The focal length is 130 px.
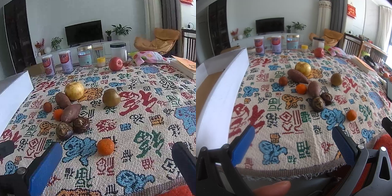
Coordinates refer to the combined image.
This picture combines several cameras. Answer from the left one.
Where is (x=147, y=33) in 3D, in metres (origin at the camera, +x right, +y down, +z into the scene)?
(1.096, -1.520, 2.569)

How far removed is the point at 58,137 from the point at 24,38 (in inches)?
141.08

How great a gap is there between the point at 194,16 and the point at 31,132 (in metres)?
3.073

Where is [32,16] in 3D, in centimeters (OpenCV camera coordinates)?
(-174.6, -208.9, 251.9)

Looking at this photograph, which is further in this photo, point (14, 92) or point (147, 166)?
point (14, 92)

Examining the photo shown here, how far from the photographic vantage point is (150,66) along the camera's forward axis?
2.017ft

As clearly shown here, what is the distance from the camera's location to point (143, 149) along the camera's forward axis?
0.715 ft

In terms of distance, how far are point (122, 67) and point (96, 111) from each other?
1.239ft

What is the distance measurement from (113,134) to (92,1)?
325.7cm

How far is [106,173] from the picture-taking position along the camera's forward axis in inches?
7.51

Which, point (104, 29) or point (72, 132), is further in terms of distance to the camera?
point (104, 29)

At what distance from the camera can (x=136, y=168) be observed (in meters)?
0.187

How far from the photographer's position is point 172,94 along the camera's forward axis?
354 mm

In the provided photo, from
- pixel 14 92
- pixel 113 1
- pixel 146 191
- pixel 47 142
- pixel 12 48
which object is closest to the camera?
pixel 146 191

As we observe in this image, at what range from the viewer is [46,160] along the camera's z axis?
0.081m

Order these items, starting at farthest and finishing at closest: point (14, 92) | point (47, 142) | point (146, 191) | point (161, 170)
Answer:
point (14, 92) > point (47, 142) > point (161, 170) > point (146, 191)

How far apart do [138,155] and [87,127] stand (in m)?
0.130

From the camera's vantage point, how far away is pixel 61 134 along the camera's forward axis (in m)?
0.268

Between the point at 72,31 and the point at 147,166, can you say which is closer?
the point at 147,166

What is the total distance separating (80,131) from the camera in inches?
11.05

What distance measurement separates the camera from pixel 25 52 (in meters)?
2.985

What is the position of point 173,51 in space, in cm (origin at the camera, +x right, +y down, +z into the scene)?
(147.8, -96.4, 217.2)

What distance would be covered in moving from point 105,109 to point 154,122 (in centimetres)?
13.7
